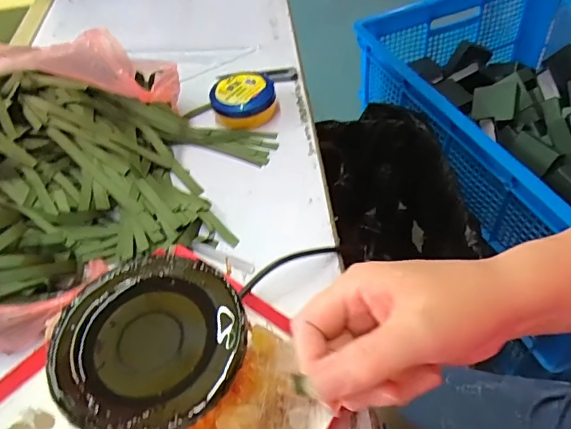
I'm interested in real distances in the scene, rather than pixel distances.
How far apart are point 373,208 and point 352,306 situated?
0.843 metres

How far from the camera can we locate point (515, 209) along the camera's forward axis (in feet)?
2.643

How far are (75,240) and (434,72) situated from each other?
1.029 metres

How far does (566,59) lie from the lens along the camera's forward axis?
1.192 meters

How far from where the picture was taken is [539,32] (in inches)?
48.61

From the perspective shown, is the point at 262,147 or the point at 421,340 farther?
the point at 262,147

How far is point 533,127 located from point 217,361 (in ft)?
3.286

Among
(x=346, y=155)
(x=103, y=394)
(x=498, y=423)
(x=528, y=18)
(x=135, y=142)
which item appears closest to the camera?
(x=103, y=394)

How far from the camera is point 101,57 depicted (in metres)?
0.426

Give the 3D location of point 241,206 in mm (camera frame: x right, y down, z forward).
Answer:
(-42, -8, 459)

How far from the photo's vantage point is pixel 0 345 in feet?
1.230

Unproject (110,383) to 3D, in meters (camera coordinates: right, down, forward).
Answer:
(-0.101, 0.098, 0.279)

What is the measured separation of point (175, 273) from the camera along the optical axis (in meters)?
0.318

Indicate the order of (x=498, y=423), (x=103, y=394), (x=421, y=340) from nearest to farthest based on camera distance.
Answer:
(x=421, y=340), (x=103, y=394), (x=498, y=423)

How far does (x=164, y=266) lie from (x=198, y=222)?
0.395ft

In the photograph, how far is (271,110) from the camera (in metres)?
0.538

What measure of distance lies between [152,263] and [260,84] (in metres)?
0.281

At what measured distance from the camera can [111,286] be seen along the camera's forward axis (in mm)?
315

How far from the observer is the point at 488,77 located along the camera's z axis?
1194 millimetres

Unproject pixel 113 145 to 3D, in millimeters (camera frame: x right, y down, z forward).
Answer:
(-175, -71, 492)

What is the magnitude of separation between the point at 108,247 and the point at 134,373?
18.3 centimetres

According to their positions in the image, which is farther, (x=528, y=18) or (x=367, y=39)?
(x=528, y=18)

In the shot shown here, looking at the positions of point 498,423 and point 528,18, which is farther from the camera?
point 528,18
